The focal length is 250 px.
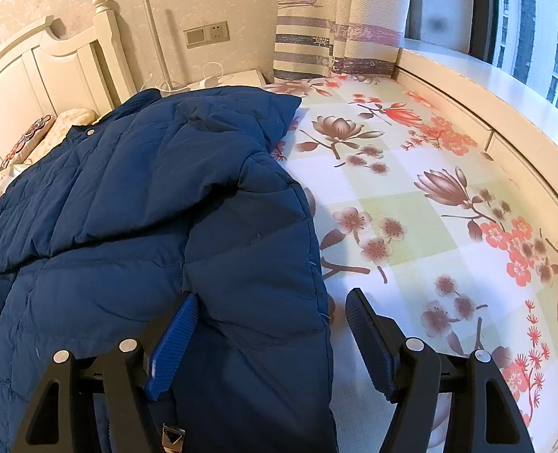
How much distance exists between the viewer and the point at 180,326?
84 mm

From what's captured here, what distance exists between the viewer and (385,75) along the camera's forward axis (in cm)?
34.0

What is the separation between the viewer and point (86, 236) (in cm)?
12.4

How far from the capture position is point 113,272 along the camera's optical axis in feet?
0.379

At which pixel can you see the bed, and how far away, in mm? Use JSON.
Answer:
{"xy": [434, 208], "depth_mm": 159}

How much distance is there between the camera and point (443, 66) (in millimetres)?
229

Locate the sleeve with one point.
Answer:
(80,191)

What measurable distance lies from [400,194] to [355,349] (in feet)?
0.386

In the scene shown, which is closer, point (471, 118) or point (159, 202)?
point (159, 202)

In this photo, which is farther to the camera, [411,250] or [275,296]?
[411,250]

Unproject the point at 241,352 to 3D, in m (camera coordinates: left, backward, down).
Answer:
(0.015, -0.094, 0.052)

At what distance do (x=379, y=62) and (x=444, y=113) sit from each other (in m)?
0.140

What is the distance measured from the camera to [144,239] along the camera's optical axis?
0.127m

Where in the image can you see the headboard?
(27, 81)

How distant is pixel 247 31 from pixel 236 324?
1068mm

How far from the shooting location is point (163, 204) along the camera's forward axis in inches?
5.05

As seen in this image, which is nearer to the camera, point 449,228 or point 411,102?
point 449,228

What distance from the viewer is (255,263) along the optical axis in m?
0.112

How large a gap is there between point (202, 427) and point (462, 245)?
0.180 m

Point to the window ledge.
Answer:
(516, 97)

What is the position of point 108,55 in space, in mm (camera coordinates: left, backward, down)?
(677, -654, -695)
